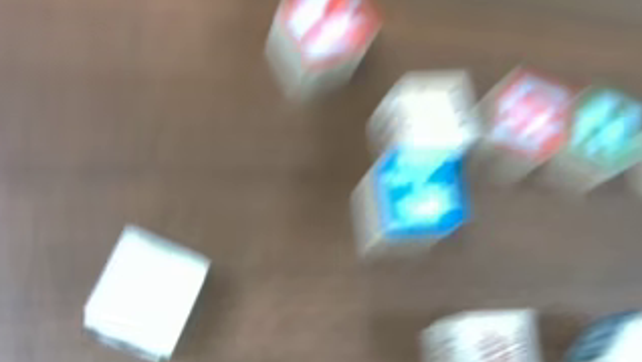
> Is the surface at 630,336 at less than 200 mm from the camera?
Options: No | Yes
No
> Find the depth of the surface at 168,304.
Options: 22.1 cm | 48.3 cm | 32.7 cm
22.1 cm
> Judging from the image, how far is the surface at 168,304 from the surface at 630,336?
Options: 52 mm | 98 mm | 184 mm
184 mm
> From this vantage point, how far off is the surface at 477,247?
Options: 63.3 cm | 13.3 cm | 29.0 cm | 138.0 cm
29.0 cm
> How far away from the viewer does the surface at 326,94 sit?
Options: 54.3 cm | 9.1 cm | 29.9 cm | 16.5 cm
29.9 cm
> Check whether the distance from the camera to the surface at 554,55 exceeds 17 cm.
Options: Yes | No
Yes
